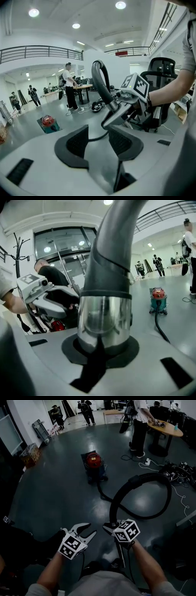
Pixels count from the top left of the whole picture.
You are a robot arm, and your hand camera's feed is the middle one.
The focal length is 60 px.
What's the range from the camera to the point at (75, 263)? Answer: 7.4 ft
What is the distance between the camera and the point at (134, 262)? Answer: 13.9 ft
What distance is the point at (78, 291) from the camera at? Answer: 7.9 ft
For this image, determine the depth of the point at (145, 302). Answer: 4.5 ft
What depth would a depth sensor at the camera report for the point at (59, 325)? Answer: 5.1 ft
distance camera the point at (79, 243) Answer: 7.7 ft
Guess how far the point at (152, 302) is from the lens. Answer: 3.0 ft
